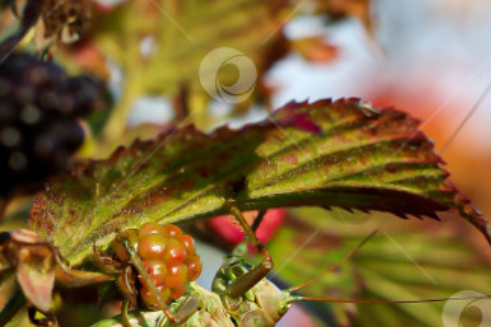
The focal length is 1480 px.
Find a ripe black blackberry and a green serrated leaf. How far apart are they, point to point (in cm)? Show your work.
Ripe black blackberry: pixel (14, 117), depth ≈ 16.5 cm
Green serrated leaf: pixel (255, 173), depth ≈ 16.7 cm
Difference in the image plane ≈ 2.8 cm
Depth difference = 16.7 - 16.5 = 0.2 cm
Total distance = √(difference in the image plane² + depth difference²) = √(2.8² + 0.2²) = 2.8 cm
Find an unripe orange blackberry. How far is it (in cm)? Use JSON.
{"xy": [159, 261], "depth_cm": 17.6}
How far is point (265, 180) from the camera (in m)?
0.17
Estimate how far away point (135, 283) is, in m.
0.18
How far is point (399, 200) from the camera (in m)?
0.17
